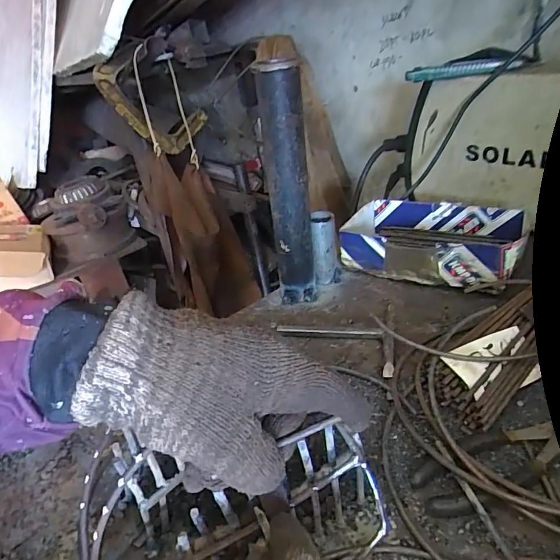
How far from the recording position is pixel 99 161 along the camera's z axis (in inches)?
66.37

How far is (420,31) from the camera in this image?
915 mm

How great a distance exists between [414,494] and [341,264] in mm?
373

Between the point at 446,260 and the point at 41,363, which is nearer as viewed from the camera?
the point at 41,363

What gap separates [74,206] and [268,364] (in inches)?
39.98

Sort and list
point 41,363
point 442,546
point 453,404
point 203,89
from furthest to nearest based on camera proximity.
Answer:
point 203,89, point 453,404, point 442,546, point 41,363

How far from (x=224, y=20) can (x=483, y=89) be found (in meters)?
1.023

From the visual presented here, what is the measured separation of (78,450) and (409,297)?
423 mm

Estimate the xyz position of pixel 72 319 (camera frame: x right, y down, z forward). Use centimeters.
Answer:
(-10.0, 1.9, 20.6)

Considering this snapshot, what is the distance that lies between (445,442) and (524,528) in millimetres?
76

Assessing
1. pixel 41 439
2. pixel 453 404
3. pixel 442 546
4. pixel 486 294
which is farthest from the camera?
pixel 486 294

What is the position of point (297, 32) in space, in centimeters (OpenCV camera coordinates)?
(4.7, -68.3, 117.6)

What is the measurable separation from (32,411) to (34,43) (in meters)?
1.423

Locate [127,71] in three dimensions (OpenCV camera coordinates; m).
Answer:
(-0.336, -0.462, 0.941)

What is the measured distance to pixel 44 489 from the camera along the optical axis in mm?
375

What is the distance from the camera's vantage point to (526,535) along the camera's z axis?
0.306 m

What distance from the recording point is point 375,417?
1.328 feet

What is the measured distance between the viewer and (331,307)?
0.573 m

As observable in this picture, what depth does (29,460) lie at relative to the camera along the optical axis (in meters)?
0.403

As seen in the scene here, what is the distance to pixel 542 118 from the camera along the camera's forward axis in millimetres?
589

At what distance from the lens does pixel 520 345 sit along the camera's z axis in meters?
0.426

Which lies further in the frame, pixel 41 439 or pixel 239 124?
pixel 239 124

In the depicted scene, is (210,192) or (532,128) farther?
(210,192)
